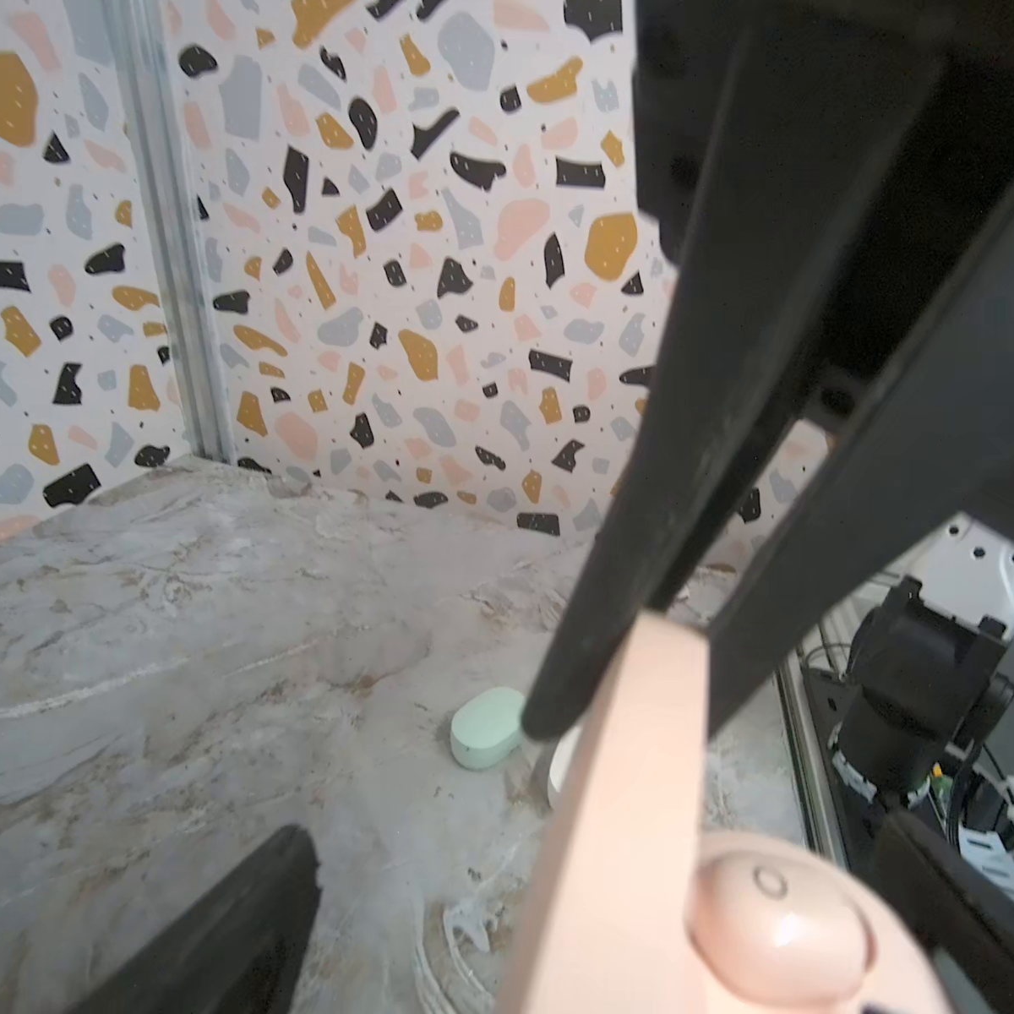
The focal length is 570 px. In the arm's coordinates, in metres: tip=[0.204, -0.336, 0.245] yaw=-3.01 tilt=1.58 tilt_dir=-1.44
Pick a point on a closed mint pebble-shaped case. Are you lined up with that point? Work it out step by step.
Closed mint pebble-shaped case: at (490, 729)
Going straight down, the gripper lands at: (587, 863)
Gap right in the picture: about -0.042 m
Gap up in the picture: about 0.229 m
Picture right, in the arm's axes = (cos(yaw), sin(yaw)) = (cos(-3.01), sin(-3.01)) = (-0.991, -0.131)
Picture up, in the arm's axes = (-sin(yaw), cos(yaw)) = (0.131, -0.991)
Move = gap right * picture right + gap up * picture up = -0.042 * (-0.991, -0.131) + 0.229 * (0.131, -0.991) = (0.072, -0.221) m
New position = tip + move = (0.204, -0.336) + (0.072, -0.221) = (0.276, -0.557) m
Length of the move = sqrt(0.072^2 + (-0.221)^2) = 0.232 m
Lined up (within 0.02 m)? 0.232 >= 0.02, so no
